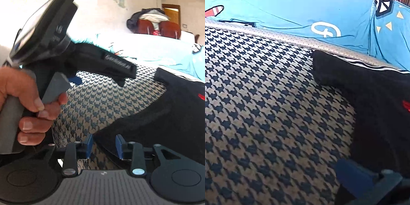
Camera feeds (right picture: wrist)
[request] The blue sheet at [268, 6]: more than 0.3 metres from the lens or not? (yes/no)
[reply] Yes
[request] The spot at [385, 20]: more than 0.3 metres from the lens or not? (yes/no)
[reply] Yes
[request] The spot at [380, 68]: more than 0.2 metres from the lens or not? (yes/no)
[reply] Yes
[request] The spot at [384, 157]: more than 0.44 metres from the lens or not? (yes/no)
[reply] No
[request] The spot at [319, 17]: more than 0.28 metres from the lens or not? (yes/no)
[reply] Yes
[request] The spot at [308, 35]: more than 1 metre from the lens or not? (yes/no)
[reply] No
